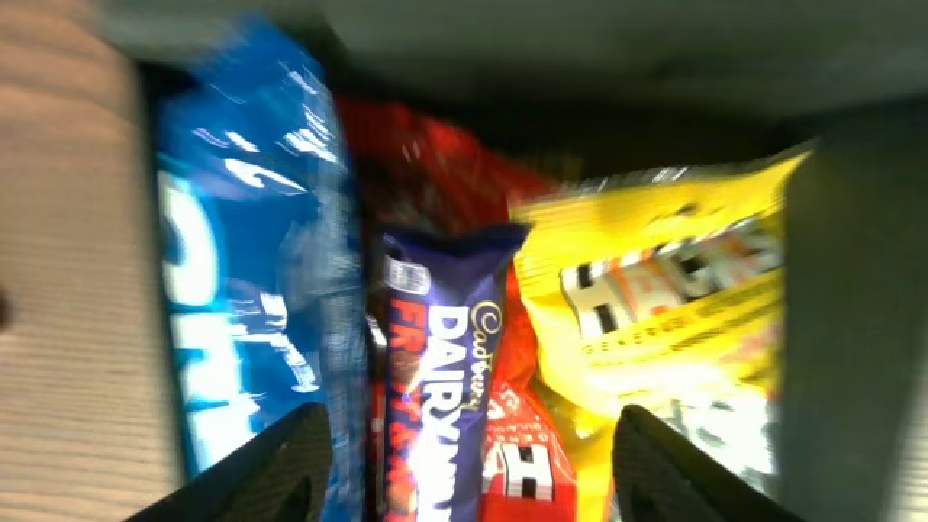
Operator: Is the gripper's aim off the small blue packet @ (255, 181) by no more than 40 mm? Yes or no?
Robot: no
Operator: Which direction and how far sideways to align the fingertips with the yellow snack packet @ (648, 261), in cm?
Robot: right 5.8
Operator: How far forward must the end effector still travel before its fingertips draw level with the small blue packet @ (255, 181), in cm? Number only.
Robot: 2.6
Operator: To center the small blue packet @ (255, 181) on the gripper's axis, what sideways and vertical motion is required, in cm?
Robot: left 4.4 / up 4.3
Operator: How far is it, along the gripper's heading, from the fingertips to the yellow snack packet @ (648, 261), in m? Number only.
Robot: 0.062
